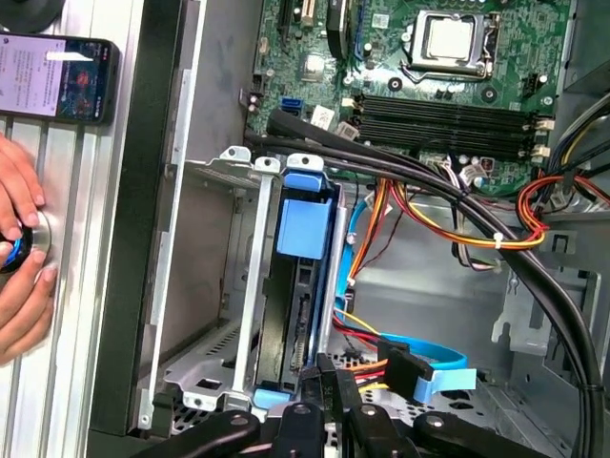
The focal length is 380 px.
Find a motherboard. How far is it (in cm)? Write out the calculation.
Position in the image: (431, 78)
Edges: (256, 58), (555, 101)
Span in the image = √((555 - 256)² + (101 - 58)²) = 302 px
Real span ≈ 24.7 cm
Distance from the camera = focal length × real span / span in the image = 380 × 24.7 / 302 = 31.1 cm
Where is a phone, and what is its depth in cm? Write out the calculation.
Position in the image: (58, 78)
Edges: (54, 120), (60, 37)
Span in the image = √((60 - 54)² + (120 - 37)²) = 83 px
Real span ≈ 8.0 cm
Distance from the camera = focal length × real span / span in the image = 380 × 8.0 / 83 = 36.6 cm
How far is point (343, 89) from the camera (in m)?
0.32
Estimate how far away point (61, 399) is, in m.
0.37
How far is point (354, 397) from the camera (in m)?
0.12
